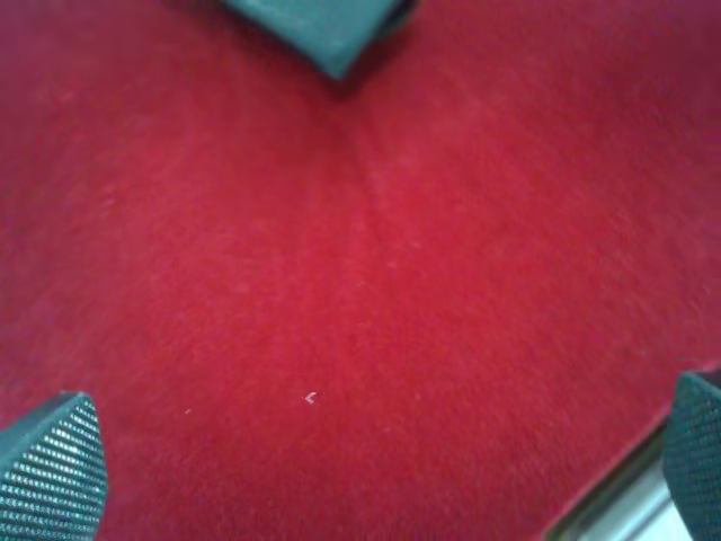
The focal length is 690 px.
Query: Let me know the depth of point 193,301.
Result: 381 millimetres
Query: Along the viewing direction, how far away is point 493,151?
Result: 389 millimetres
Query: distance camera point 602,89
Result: 394 millimetres
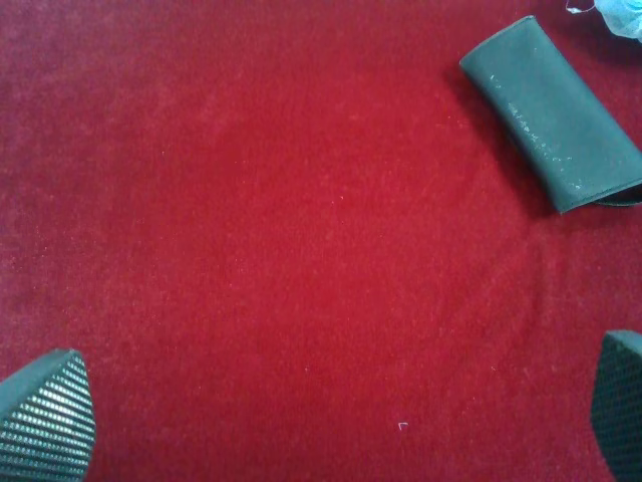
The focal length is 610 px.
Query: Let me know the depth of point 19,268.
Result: 414 millimetres
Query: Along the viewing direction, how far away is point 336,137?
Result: 479 millimetres
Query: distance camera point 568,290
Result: 404 millimetres
